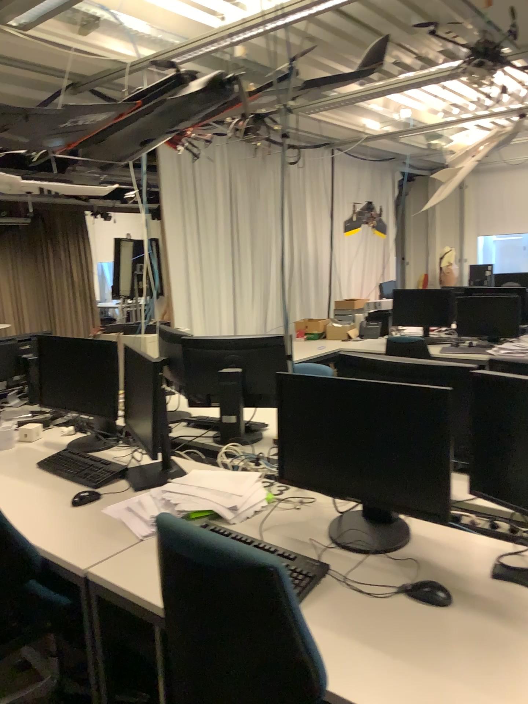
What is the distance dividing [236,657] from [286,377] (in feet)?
2.92

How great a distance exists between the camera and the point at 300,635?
3.51 feet

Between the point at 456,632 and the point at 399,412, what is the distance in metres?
0.55

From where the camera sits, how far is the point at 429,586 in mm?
1459

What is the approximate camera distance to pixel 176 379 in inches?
114

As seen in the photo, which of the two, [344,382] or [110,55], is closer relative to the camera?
[344,382]

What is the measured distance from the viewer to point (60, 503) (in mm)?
2092

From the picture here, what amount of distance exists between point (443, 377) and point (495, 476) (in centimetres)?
30

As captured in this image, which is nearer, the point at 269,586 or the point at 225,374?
the point at 269,586

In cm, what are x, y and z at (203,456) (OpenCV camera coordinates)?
(-26, 49, 256)

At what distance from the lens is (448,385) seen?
156cm

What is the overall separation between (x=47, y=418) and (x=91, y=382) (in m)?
0.59

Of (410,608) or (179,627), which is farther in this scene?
(410,608)

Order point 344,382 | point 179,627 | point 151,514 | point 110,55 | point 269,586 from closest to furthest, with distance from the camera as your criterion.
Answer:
point 269,586, point 179,627, point 344,382, point 151,514, point 110,55

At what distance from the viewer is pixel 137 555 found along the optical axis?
1696 millimetres

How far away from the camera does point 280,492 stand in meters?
2.10

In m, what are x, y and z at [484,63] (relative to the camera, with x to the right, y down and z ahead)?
(0.93, -1.18, 2.46)

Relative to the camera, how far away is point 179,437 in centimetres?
277

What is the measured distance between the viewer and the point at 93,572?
1.64 m

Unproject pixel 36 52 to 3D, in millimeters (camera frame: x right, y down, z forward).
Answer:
(-1321, -1698, 3398)

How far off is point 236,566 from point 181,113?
150 centimetres

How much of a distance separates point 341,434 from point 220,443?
108cm

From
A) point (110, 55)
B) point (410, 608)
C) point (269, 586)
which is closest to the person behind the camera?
point (269, 586)
